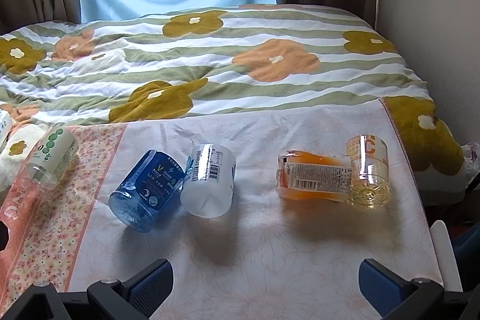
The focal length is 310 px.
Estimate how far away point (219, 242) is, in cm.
35.6
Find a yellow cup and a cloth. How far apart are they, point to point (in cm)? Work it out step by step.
Yellow cup: pixel (368, 172), depth ≈ 34.7 cm
Cloth: pixel (301, 267), depth ≈ 33.6 cm
Gap across the image ≈ 13.3 cm
Depth gap = 34.7 - 33.6 = 1.1 cm
Distance = √(gap across the image² + depth gap²) = √(13.3² + 1.1²) = 13.3 cm
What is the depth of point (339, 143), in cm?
45.4
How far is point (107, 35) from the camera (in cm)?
110.2
